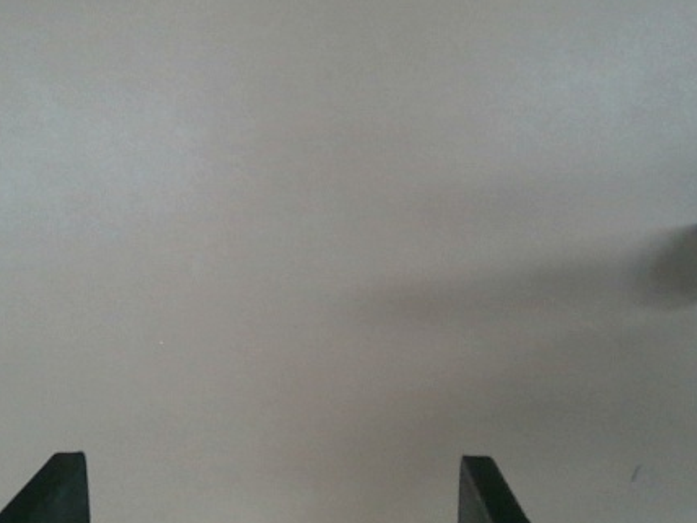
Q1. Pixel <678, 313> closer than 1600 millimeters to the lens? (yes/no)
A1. Yes.

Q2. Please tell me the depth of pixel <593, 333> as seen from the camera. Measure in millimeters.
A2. About 639 millimeters.

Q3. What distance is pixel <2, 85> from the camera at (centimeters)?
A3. About 55.6 centimeters.

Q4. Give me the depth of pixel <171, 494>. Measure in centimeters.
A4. About 62.6 centimeters.

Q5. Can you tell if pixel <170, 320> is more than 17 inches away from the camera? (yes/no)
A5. Yes.

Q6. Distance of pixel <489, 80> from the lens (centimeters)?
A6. About 59.4 centimeters.

